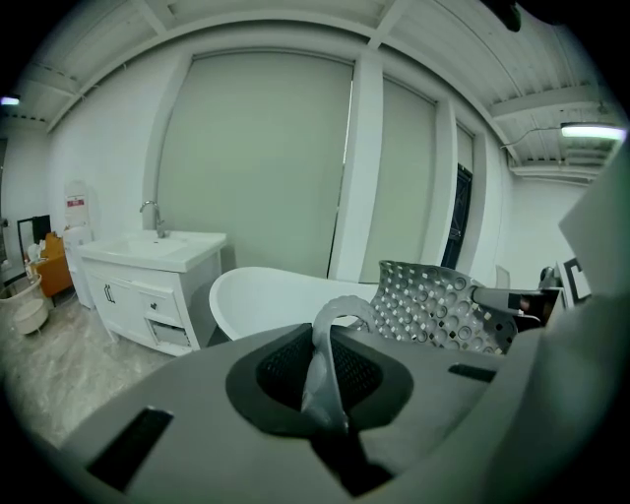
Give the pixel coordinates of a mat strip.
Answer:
(325, 379)

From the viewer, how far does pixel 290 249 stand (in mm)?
1195

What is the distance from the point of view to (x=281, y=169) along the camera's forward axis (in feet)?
3.303

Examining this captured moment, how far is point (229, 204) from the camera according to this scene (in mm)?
1003

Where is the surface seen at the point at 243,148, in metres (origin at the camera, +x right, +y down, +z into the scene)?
(-0.516, -0.772, 0.903)

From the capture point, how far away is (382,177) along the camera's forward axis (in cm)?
114.3

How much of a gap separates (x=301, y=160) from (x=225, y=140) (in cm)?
60.3

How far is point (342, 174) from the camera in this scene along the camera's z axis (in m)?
1.097

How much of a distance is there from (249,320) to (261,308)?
0.119 meters

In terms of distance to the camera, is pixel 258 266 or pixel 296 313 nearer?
pixel 296 313

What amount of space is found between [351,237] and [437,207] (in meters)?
1.057

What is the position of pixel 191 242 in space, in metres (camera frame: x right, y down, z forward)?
(-0.775, -0.065, 0.787)

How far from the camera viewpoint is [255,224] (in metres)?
1.086

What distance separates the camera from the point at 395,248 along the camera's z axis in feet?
4.454

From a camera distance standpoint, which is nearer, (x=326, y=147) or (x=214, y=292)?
(x=214, y=292)

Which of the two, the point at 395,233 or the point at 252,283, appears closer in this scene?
the point at 252,283

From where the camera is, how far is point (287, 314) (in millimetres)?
975

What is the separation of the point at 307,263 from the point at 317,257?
0.098 m
